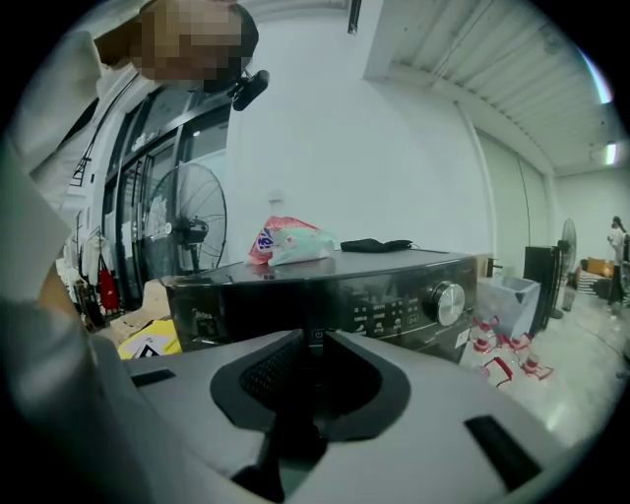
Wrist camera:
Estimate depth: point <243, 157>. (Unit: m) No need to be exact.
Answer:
Close to 0.95 m.
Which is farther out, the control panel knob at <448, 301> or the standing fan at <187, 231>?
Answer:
It's the standing fan.
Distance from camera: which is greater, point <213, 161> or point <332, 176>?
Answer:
Point <213, 161> is the farther one.
